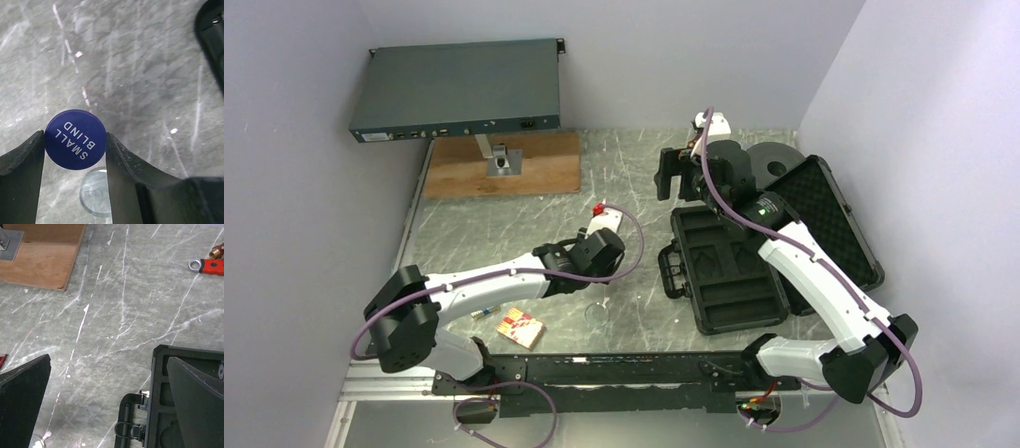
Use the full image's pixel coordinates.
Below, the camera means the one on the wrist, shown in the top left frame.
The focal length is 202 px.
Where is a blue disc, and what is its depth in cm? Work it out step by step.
Location: (75, 140)
Endpoints: (75, 109), (75, 170)
Apparent span = 170 - 109 = 61 px
Real span ≈ 4.5 cm
Depth = focal length · real span / apparent span = 202 · 4.5 / 61 = 14.9 cm
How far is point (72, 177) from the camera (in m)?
0.247
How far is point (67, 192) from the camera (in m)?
0.249
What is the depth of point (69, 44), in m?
0.231
